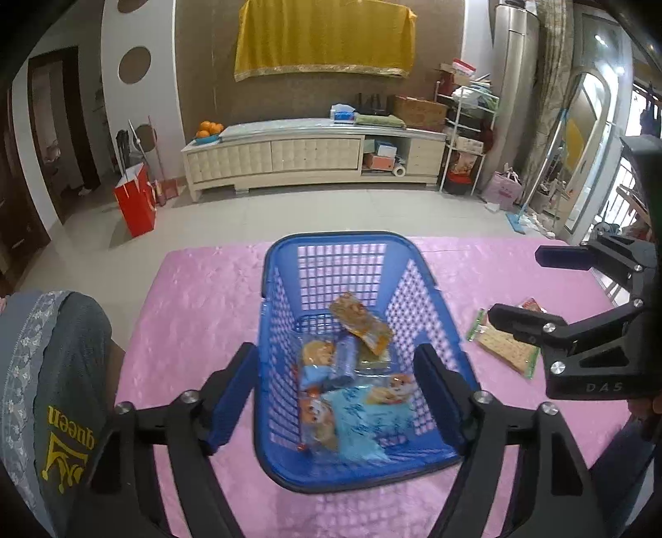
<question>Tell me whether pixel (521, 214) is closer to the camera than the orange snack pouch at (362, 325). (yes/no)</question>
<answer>No.</answer>
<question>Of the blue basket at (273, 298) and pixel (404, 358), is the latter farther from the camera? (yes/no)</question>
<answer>Yes.</answer>
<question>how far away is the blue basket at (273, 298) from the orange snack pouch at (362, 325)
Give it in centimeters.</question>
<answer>12.9 cm.</answer>
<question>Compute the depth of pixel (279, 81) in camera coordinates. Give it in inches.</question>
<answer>51.2 in.</answer>
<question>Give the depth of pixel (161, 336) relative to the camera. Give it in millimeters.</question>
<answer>325 mm.</answer>
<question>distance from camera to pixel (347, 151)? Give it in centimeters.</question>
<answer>143.4 cm.</answer>
